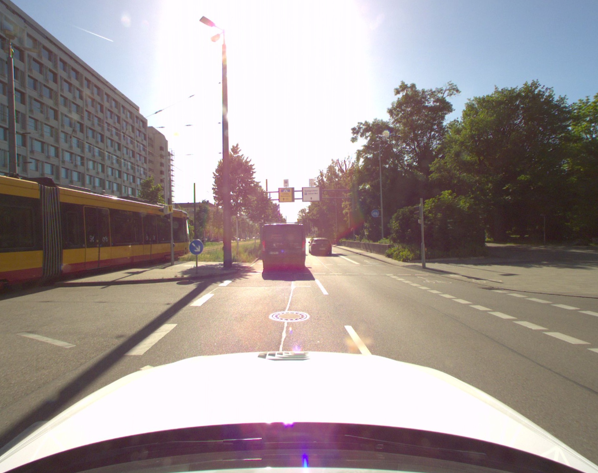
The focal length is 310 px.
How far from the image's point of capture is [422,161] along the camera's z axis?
1258 inches

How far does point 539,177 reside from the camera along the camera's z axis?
33.9 meters

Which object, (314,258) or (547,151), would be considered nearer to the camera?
(314,258)

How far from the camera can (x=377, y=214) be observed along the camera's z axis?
85.6 feet

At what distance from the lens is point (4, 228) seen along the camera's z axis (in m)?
8.21

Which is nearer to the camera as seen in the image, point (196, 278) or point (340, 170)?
point (196, 278)

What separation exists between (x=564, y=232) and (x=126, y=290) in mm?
58446

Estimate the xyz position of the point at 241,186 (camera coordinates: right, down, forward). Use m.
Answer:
(-3.98, -3.41, 21.08)

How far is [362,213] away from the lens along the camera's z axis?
40022 millimetres

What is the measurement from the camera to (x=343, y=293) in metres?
8.43

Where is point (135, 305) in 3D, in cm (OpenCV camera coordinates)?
(-375, 155, 690)

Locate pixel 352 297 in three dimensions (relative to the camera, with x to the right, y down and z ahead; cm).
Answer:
(132, 152, 800)

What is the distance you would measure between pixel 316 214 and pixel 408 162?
127ft

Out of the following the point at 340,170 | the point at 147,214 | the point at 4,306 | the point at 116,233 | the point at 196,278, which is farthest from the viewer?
the point at 340,170

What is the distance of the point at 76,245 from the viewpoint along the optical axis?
10.6 metres

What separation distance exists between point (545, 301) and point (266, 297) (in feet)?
21.5

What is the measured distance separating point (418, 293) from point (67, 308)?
8540 millimetres

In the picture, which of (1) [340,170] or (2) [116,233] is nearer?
(2) [116,233]

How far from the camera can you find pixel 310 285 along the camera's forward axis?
395 inches

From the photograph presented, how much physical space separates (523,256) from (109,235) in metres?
22.5

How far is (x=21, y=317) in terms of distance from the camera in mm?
5766

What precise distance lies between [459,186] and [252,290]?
19.0 meters

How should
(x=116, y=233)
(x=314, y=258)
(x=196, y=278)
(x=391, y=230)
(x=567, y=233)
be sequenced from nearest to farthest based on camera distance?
(x=196, y=278) < (x=116, y=233) < (x=314, y=258) < (x=391, y=230) < (x=567, y=233)
